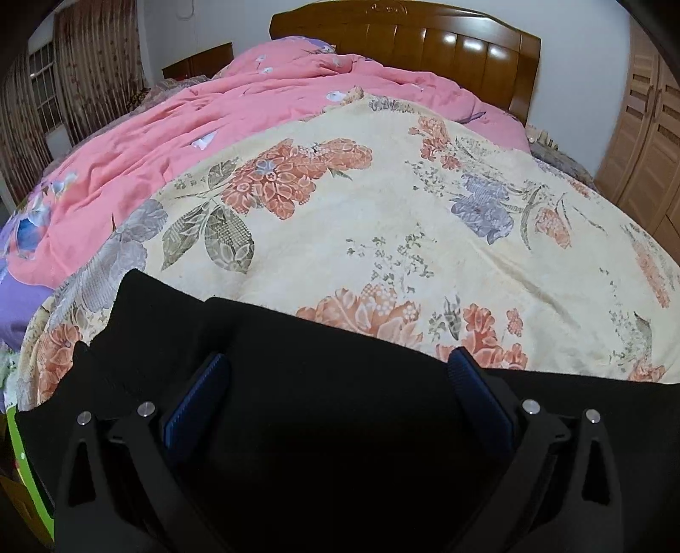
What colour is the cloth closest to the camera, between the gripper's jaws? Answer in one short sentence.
The cloth between the jaws is black.
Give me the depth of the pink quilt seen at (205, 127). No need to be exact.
45 cm
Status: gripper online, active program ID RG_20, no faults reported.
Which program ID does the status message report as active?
RG_20
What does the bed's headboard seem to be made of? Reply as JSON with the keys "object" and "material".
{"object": "headboard", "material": "wood"}
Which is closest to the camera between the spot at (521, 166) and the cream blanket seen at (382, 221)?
the cream blanket seen at (382, 221)
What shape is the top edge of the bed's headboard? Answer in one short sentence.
The top edge of the headboard is gently curved.
